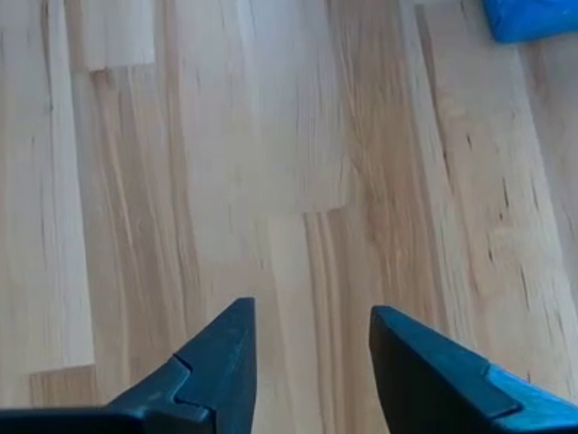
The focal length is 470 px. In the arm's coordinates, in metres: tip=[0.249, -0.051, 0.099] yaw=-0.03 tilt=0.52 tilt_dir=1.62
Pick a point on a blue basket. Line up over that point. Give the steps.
Blue basket: pixel (535, 7)
Going straight down, the gripper lands at: (314, 320)
Gap right in the picture ≈ 0.085 m
Gap up in the picture ≈ 0.121 m
Picture right, in the arm's axes = (cos(yaw), sin(yaw)) = (cos(-0.03), sin(-0.03)) = (1.000, -0.030)
Picture up, in the arm's axes = (-sin(yaw), cos(yaw)) = (0.030, 1.000)
Move = gap right × picture right + gap up × picture up = 0.085 × (1.000, -0.030) + 0.121 × (0.030, 1.000) = (0.089, 0.118) m
Target = tip + move = (0.249, -0.051) + (0.089, 0.118) = (0.338, 0.067) m
Length of the move = √(0.089² + 0.118²) = 0.148 m
Lined up before the move (within 0.02 m)? 0.148 ≥ 0.02, so no
